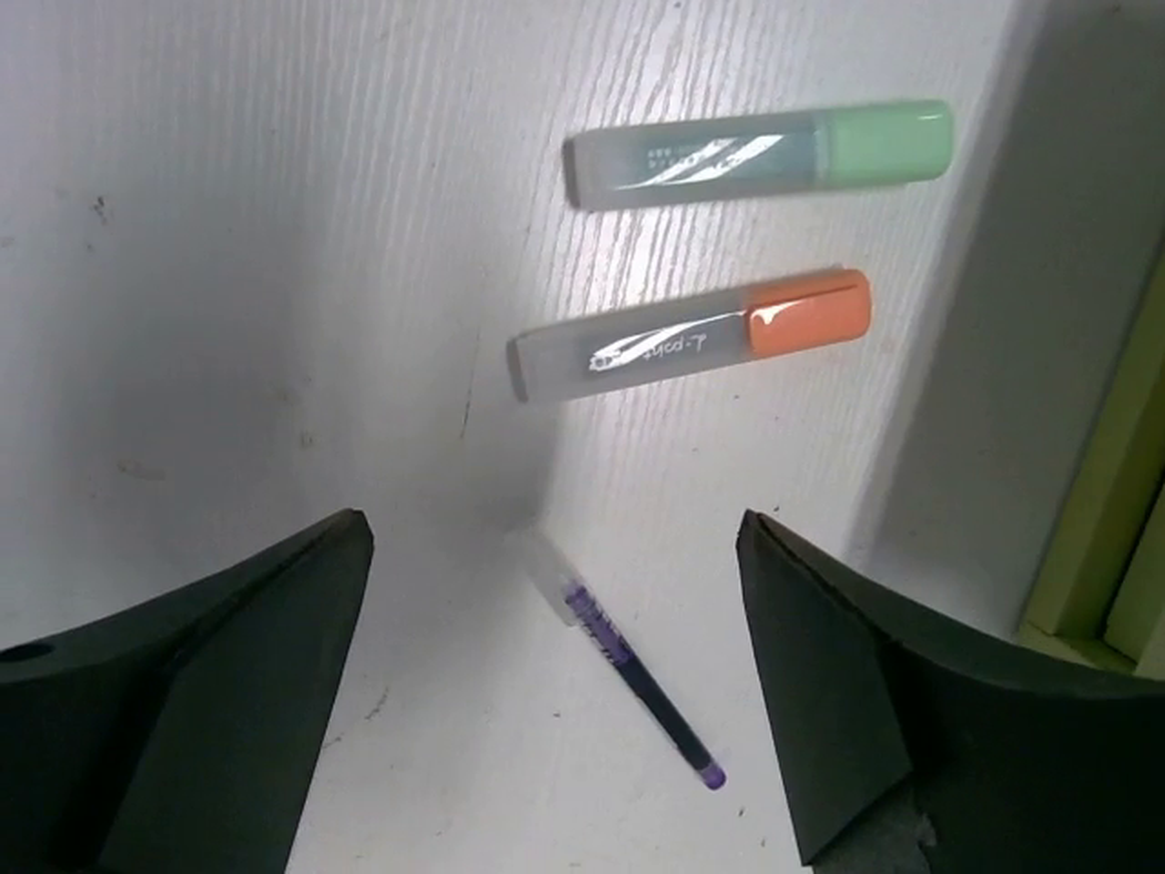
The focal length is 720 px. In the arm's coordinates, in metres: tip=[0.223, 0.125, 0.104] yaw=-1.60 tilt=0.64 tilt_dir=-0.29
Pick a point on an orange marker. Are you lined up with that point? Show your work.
Orange marker: at (694, 339)
Spot straight below the gripper: (512, 421)
Gap right in the image: about 0.057 m
Gap up in the image: about 0.029 m
Image right, in the arm's axes = (cos(yaw), sin(yaw)) = (cos(-1.60), sin(-1.60)) = (-0.029, -1.000)
Image up, in the arm's axes = (-sin(yaw), cos(yaw)) = (1.000, -0.029)
Move = gap right * image right + gap up * image up = 0.057 * (-0.029, -1.000) + 0.029 * (1.000, -0.029) = (0.027, -0.058) m
New position = tip + move = (0.223, 0.125) + (0.027, -0.058) = (0.250, 0.067) m
Length of the move = sqrt(0.027^2 + (-0.058)^2) = 0.064 m
Lined up (within 0.02 m)? 0.064 >= 0.02, so no
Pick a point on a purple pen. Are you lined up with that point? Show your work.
Purple pen: at (630, 665)
Spot straight below the gripper: (512, 421)
Gap right in the image: about 0.043 m
Gap up in the image: about -0.095 m
Image right, in the arm's axes = (cos(yaw), sin(yaw)) = (cos(-1.60), sin(-1.60)) = (-0.029, -1.000)
Image up, in the arm's axes = (-sin(yaw), cos(yaw)) = (1.000, -0.029)
Move = gap right * image right + gap up * image up = 0.043 * (-0.029, -1.000) + (-0.095) * (1.000, -0.029) = (-0.096, -0.040) m
New position = tip + move = (0.223, 0.125) + (-0.096, -0.040) = (0.127, 0.085) m
Length of the move = sqrt((-0.096)^2 + (-0.040)^2) = 0.104 m
Lined up (within 0.02 m)? 0.104 >= 0.02, so no
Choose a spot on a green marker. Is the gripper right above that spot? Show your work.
Green marker: at (756, 157)
Spot straight below the gripper: (512, 421)
Gap right in the image: about 0.073 m
Gap up in the image: about 0.083 m
Image right, in the arm's axes = (cos(yaw), sin(yaw)) = (cos(-1.60), sin(-1.60)) = (-0.029, -1.000)
Image up, in the arm's axes = (-sin(yaw), cos(yaw)) = (1.000, -0.029)
Move = gap right * image right + gap up * image up = 0.073 * (-0.029, -1.000) + 0.083 * (1.000, -0.029) = (0.081, -0.075) m
New position = tip + move = (0.223, 0.125) + (0.081, -0.075) = (0.304, 0.050) m
Length of the move = sqrt(0.081^2 + (-0.075)^2) = 0.110 m
Lined up (within 0.02 m)? 0.110 >= 0.02, so no
